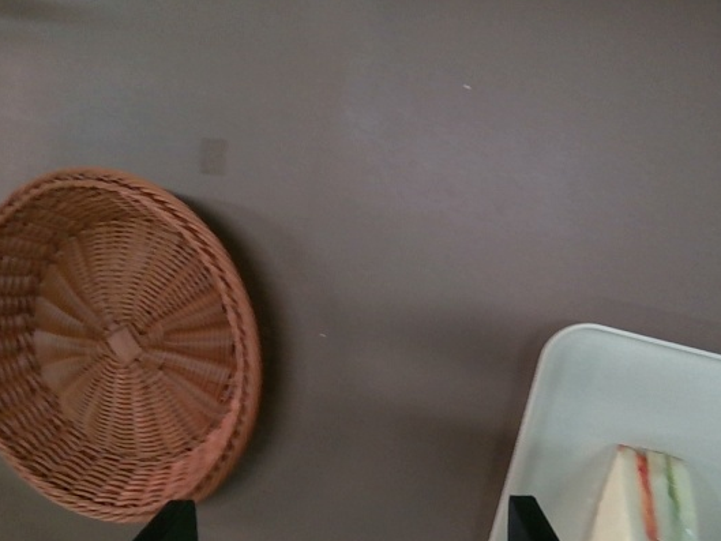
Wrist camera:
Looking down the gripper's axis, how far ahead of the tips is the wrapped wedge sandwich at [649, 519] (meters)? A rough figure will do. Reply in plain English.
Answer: In the gripper's forward direction, the gap from the tips to the wrapped wedge sandwich at [649, 519] measures 0.17 meters.
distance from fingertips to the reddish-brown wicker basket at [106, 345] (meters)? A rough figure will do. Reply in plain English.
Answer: The straight-line distance between the gripper tips and the reddish-brown wicker basket at [106, 345] is 0.40 meters.
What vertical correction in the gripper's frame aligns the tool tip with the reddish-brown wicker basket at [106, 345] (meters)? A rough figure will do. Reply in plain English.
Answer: The TCP, moving up or down in gripper coordinates to center on the reddish-brown wicker basket at [106, 345], needs to go 0.03 meters down.
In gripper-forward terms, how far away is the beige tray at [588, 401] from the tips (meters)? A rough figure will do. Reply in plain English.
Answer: Projected onto the approach axis, the distance from the fingertips to the beige tray at [588, 401] comes to 0.22 meters.
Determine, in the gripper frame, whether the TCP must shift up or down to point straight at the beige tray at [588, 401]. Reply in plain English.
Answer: To aim directly at the beige tray at [588, 401], the end effector must shift, in its own frame, down.
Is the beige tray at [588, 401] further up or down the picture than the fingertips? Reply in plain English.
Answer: The beige tray at [588, 401] is further up in the picture.
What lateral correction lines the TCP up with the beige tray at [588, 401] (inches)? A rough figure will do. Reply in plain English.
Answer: In the left-right direction, the beige tray at [588, 401] is displaced from the claw by 6 inches to the right.
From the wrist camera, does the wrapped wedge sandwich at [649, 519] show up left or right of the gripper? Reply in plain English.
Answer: The wrapped wedge sandwich at [649, 519] is positioned to the gripper's right.
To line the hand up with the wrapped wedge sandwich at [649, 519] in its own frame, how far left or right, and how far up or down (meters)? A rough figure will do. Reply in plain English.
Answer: The alignment correction needed for the wrapped wedge sandwich at [649, 519] in the gripper's frame is 0.19 meters to the right and 0.12 meters down.
